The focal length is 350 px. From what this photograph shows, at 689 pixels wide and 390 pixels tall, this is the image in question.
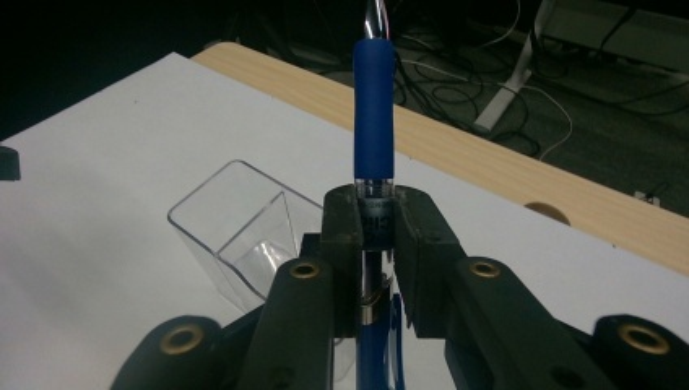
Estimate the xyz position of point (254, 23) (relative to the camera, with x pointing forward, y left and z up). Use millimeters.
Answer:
(1388, 353, 675)

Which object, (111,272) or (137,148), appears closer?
(111,272)

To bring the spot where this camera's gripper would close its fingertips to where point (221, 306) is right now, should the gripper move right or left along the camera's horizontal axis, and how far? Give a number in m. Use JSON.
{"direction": "left", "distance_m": 0.105}

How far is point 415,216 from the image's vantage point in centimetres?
8.5

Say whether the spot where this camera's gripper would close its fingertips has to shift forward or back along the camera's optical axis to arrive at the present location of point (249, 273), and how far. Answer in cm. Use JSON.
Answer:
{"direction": "forward", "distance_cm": 17.8}

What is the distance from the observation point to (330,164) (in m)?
0.38

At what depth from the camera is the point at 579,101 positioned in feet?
4.80

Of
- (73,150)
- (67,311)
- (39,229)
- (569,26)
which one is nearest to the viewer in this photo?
(67,311)

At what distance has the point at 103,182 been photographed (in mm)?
365

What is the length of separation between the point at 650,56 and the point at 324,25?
119.7cm

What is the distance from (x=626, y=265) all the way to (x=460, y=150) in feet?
0.63

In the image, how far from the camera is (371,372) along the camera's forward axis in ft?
0.31

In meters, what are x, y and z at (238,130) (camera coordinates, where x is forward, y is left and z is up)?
(0.413, 0.124, 0.074)

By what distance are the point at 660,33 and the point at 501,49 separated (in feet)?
2.13

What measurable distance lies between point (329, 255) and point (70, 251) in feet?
1.12

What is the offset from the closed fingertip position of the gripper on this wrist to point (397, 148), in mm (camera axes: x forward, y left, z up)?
(305, -54, 60)

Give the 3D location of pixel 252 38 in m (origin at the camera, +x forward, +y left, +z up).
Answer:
(1.435, 0.371, 0.637)

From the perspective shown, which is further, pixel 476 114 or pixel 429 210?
pixel 476 114

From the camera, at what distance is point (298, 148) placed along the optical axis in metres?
0.39

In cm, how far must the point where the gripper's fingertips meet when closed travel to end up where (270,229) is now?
15.5

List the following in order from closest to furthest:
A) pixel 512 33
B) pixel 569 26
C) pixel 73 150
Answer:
1. pixel 73 150
2. pixel 569 26
3. pixel 512 33

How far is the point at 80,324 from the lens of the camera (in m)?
0.27

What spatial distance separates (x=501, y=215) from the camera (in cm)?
33.0

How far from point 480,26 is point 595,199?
168.7 centimetres

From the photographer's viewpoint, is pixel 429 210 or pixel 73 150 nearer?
pixel 429 210

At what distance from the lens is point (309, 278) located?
0.07 metres

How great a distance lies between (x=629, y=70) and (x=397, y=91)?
1085 mm
